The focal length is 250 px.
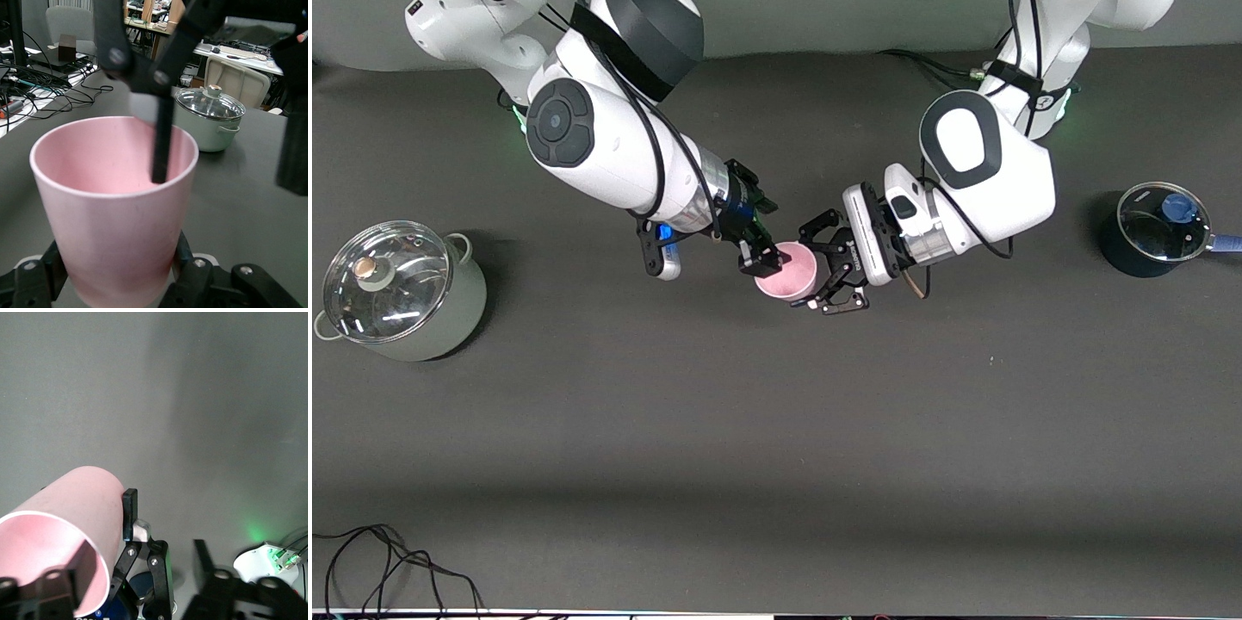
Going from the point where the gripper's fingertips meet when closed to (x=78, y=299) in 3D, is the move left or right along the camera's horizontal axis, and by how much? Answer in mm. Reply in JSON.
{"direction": "left", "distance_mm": 108}

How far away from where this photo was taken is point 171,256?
120 millimetres

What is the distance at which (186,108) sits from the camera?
0.788 m

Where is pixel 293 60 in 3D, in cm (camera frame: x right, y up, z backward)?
(7.6, 5.1, -14.0)

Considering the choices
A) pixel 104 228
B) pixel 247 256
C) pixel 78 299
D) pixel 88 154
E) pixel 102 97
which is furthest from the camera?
pixel 102 97

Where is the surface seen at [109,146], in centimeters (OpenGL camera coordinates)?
(-2.6, 0.4, -14.2)

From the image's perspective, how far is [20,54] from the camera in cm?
90.3

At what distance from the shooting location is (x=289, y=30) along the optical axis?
12.6 centimetres

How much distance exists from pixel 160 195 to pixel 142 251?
0.028m

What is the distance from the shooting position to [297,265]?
0.566m

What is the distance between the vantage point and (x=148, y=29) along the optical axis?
247.5 centimetres

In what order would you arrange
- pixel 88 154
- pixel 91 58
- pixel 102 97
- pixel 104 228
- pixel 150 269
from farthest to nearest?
pixel 91 58 > pixel 102 97 > pixel 88 154 > pixel 150 269 > pixel 104 228

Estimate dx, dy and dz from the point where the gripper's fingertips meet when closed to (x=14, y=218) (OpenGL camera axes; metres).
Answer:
(-0.272, -0.071, -0.337)

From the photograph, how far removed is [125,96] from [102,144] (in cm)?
98.4

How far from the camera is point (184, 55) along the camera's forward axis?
11.2 cm

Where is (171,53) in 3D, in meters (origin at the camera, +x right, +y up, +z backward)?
(0.008, 0.044, -0.111)

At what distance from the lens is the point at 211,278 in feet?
0.346

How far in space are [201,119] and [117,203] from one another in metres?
0.717

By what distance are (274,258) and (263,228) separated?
0.081 metres

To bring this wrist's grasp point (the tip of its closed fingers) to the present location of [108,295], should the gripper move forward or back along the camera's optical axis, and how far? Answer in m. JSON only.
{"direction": "back", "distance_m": 0.051}

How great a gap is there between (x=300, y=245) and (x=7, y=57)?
135.4 centimetres

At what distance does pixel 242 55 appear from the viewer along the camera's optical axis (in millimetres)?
2298

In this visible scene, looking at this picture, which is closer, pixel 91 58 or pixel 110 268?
pixel 110 268

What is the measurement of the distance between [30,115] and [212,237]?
2.238ft

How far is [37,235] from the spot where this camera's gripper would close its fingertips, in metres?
0.396

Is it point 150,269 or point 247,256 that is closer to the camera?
point 150,269
